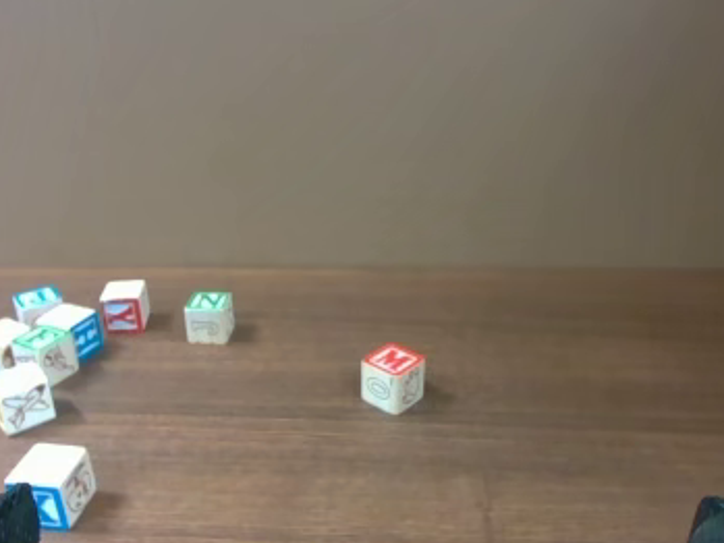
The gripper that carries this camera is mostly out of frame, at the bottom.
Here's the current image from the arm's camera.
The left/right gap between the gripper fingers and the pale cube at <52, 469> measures 15.8 cm to the left.
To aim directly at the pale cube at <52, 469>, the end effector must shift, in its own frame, down.
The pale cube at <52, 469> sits 33.8 cm from the camera.
